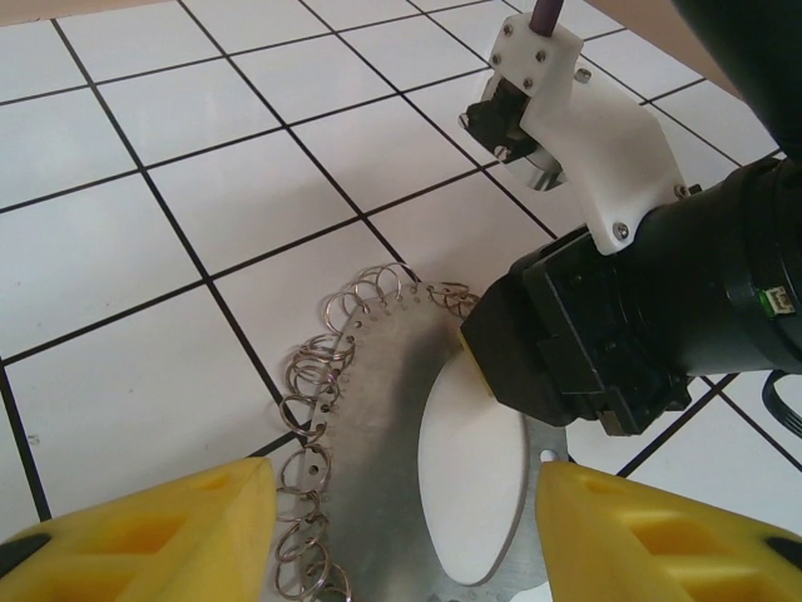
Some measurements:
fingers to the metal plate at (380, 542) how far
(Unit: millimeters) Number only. 127
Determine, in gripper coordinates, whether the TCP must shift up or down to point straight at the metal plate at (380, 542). down
